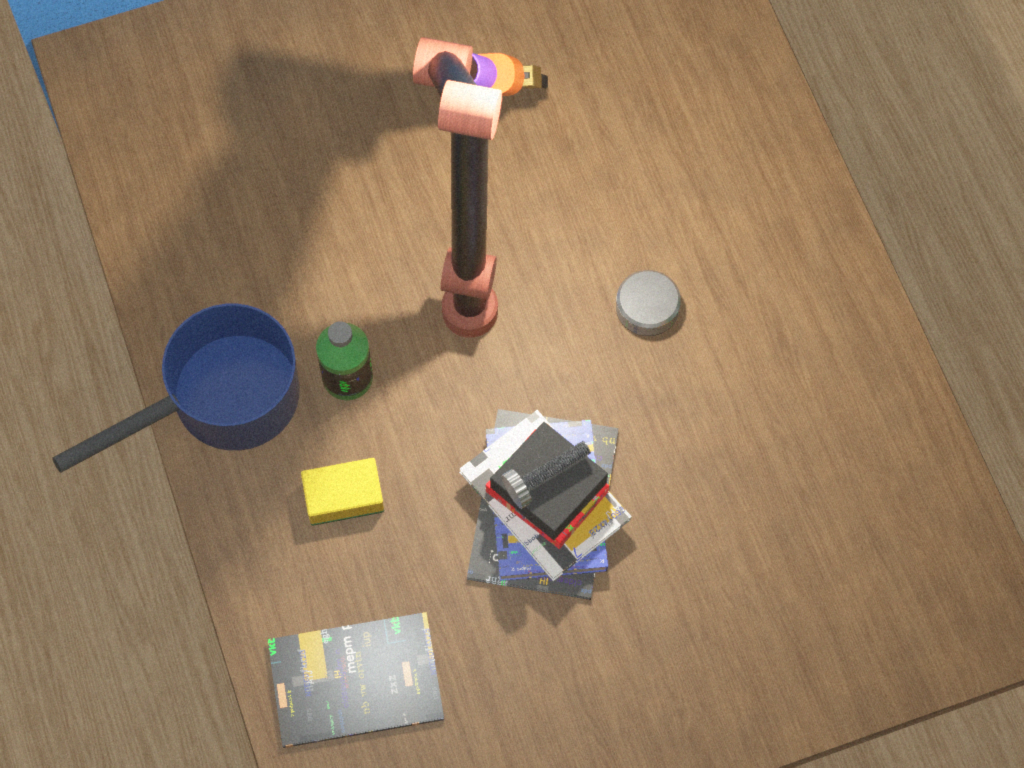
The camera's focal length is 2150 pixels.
**Question:** Estimate how far from the lens the pot near (217, 384) is. Answer in metres.
**Answer:** 2.83 m

**Question:** Give me the range from the camera to the surface at (598, 440). Answer in metres.
**Answer:** 2.79 m

**Question:** Distance of the bottle near (344, 361) from camera < 5 m? (Y/N)
**Answer:** Y

